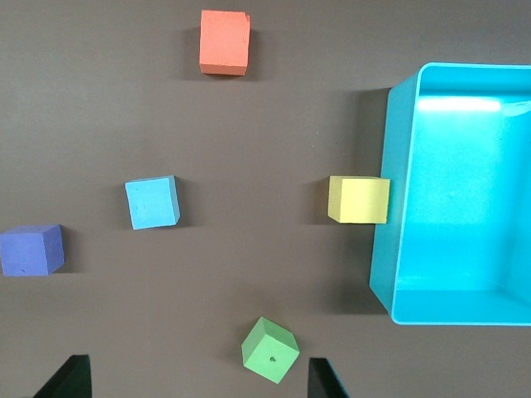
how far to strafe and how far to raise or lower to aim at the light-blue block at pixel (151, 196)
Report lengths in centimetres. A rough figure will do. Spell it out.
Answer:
eight centimetres to the left; seven centimetres up
